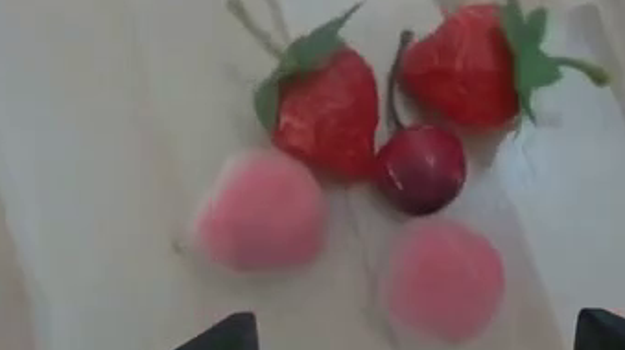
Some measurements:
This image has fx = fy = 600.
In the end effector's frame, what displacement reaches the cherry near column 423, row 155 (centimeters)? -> 0.5 cm to the right, 2.0 cm up, 5.4 cm forward
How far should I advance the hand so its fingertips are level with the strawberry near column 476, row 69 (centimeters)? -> 5.5 cm
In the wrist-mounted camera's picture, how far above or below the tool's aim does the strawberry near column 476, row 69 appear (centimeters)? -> 4.1 cm up
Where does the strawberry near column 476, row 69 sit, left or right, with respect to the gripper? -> right
